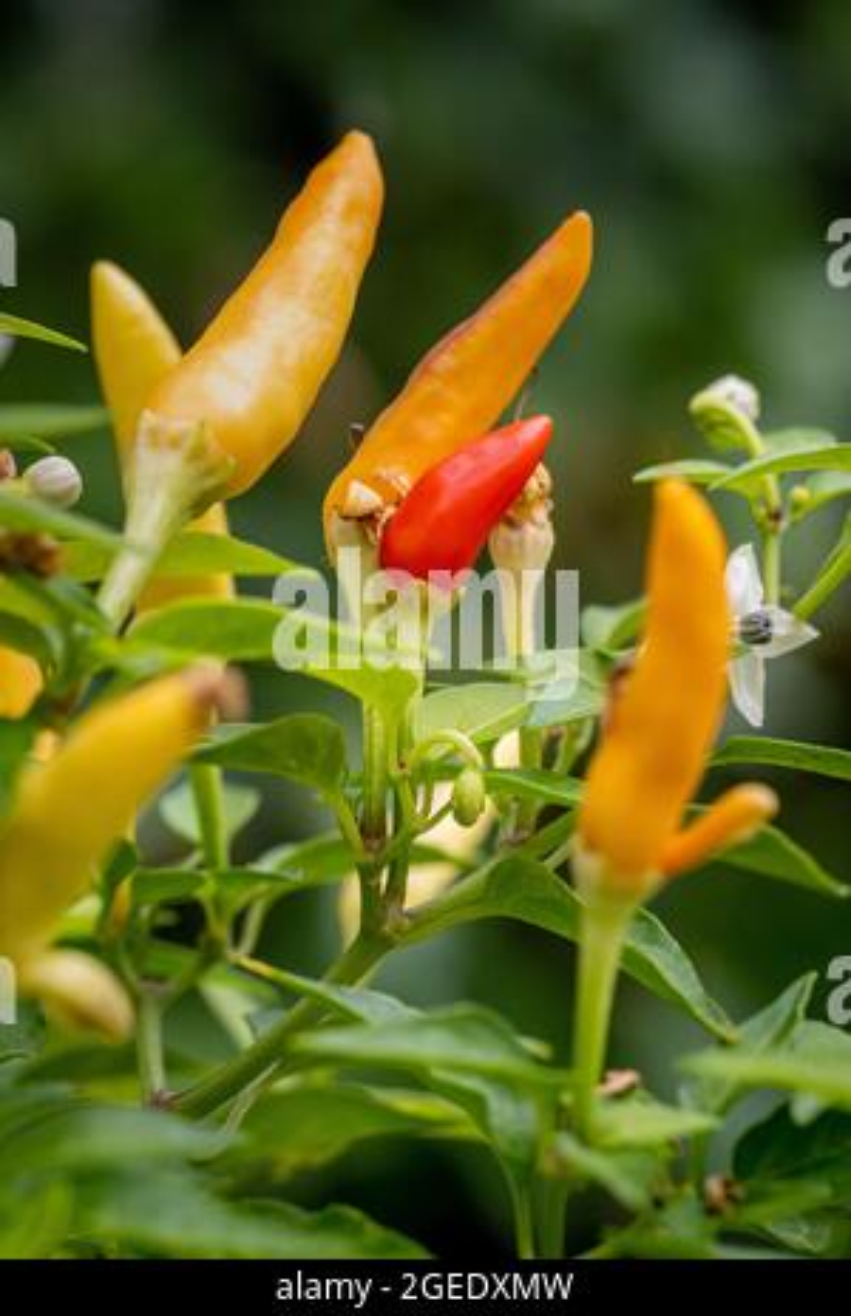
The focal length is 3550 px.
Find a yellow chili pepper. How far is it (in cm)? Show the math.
Position in the image: (668, 713)
Opposite edges: (639, 894), (699, 494)
Size in pixels = sqrt((699 - 639)**2 + (894 - 494)**2) = 404 px
True size ~ 4.4 cm
Depth = focal length * true size / size in pixels = 3550 * 4.4 / 404 = 38.7 cm
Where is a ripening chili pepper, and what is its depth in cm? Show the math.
Position in the image: (248, 367)
Opposite edges: (106, 611), (373, 151)
Size in pixels = sqrt((373 - 106)**2 + (611 - 151)**2) = 532 px
True size ~ 6.9 cm
Depth = focal length * true size / size in pixels = 3550 * 6.9 / 532 = 46.0 cm
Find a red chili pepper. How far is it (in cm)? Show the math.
Position in the image: (463, 500)
Opposite edges: (384, 568), (548, 418)
Size in pixels = sqrt((548 - 384)**2 + (568 - 418)**2) = 222 px
True size ~ 2.9 cm
Depth = focal length * true size / size in pixels = 3550 * 2.9 / 222 = 46.4 cm
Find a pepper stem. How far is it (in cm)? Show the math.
Position in the image: (594, 996)
Opposite edges: (582, 1135), (605, 894)
Size in pixels = sqrt((605 - 582)**2 + (1135 - 894)**2) = 242 px
True size ~ 2.7 cm
Depth = focal length * true size / size in pixels = 3550 * 2.7 / 242 = 39.6 cm
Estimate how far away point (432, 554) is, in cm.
46.2
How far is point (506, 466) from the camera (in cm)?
45.6
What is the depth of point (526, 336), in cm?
48.6
